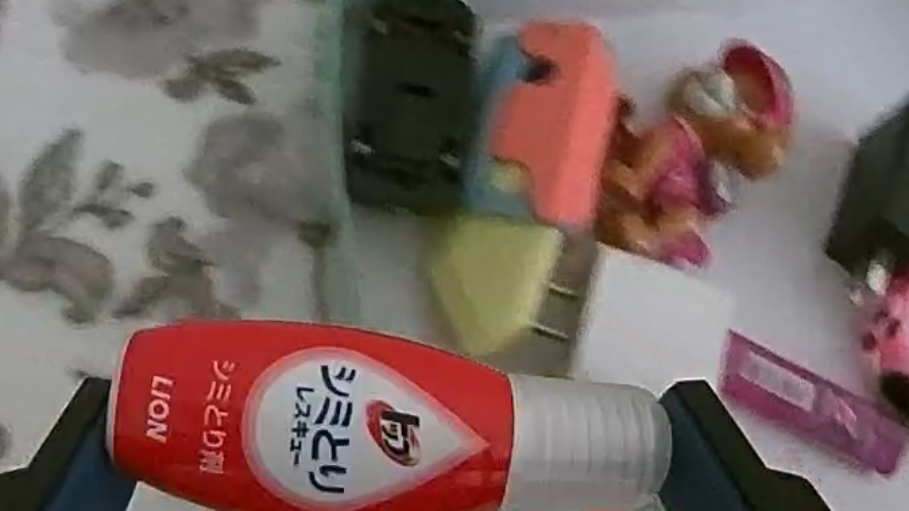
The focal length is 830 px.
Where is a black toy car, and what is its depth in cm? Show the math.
Position in the image: (410, 104)
Opposite edges: (351, 93), (474, 107)
Apparent span = √((474 − 351)² + (107 − 93)²) = 124 px
Real span ≈ 3.6 cm
Distance = focal length × real span ÷ apparent span = 830 × 3.6 ÷ 124 = 24.1 cm
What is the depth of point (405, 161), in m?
0.23
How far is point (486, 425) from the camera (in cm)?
10.2
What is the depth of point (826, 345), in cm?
24.1
